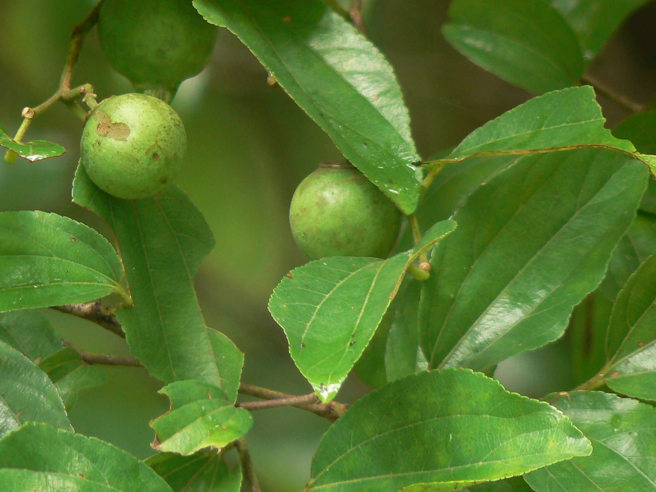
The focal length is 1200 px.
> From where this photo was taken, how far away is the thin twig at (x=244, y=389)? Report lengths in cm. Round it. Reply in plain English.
The thin twig at (x=244, y=389) sits about 23 cm away.
